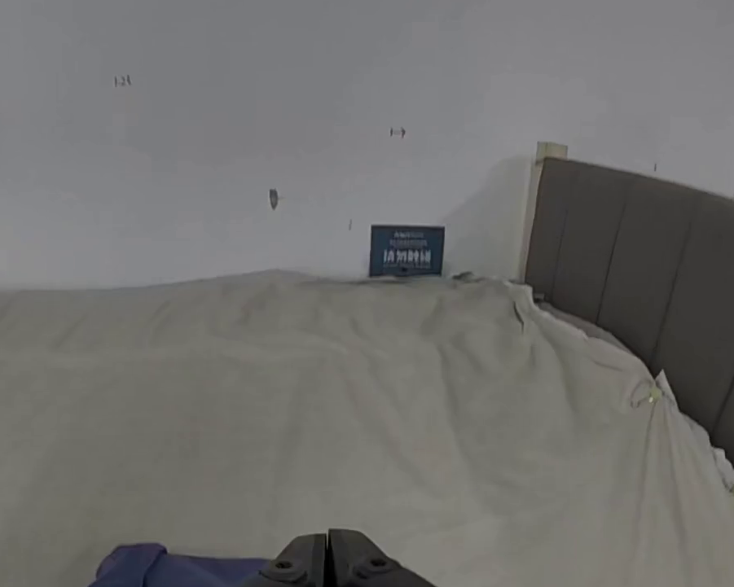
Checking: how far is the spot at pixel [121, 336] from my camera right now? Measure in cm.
69.1 cm

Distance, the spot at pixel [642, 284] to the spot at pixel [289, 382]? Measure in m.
0.538 m

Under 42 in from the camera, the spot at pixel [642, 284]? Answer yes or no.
Yes

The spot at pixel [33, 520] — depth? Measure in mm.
322 mm

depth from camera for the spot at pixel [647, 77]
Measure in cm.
103.6 cm

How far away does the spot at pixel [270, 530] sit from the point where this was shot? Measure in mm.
359 mm

